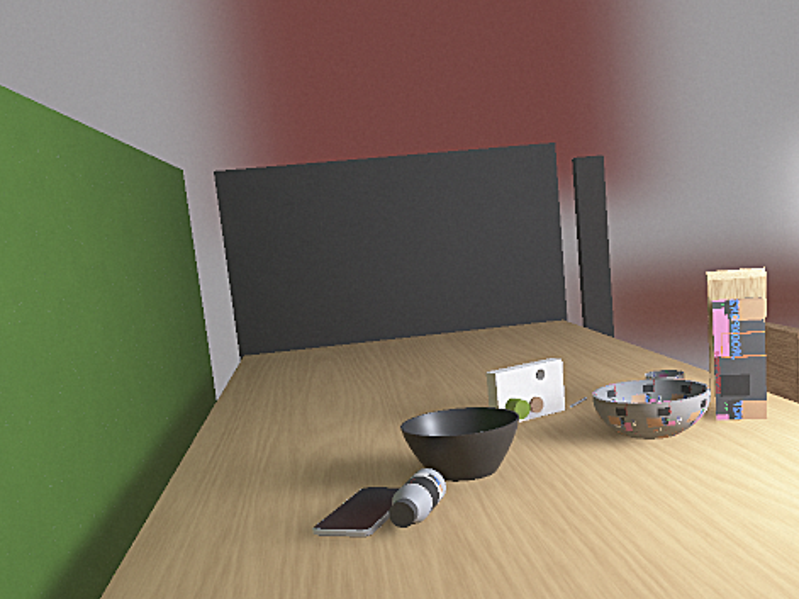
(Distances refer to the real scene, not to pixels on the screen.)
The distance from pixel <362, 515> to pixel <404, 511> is 0.079 m.
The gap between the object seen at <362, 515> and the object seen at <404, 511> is 0.013 m.
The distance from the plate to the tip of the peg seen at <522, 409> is 0.026 m.
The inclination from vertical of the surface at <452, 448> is 21°.
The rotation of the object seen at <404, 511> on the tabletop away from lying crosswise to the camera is 71°.
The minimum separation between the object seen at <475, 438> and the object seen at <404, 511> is 0.057 m.
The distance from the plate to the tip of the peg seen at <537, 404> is 0.006 m.
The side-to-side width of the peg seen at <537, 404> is 0.027 m.
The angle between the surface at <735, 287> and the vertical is 24°.
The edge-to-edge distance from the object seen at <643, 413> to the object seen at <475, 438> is 0.140 m.
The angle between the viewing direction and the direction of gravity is 85°.
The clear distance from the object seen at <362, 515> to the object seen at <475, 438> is 0.046 m.
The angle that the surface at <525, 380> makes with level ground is 90°.
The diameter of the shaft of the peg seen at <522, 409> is 0.032 m.
